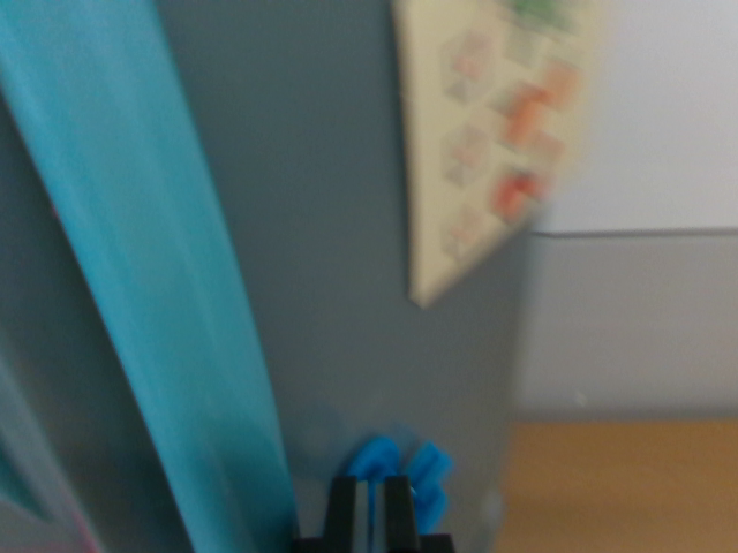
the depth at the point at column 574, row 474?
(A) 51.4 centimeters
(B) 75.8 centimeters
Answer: A
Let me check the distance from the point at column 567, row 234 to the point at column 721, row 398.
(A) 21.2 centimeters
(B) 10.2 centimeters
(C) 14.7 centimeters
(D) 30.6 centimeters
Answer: A
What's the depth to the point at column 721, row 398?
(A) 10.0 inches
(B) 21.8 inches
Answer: B
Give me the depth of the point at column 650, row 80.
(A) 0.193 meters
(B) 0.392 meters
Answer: B
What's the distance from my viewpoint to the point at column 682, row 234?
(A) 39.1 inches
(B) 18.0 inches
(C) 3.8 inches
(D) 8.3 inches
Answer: B
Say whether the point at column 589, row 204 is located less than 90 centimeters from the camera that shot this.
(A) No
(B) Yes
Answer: B
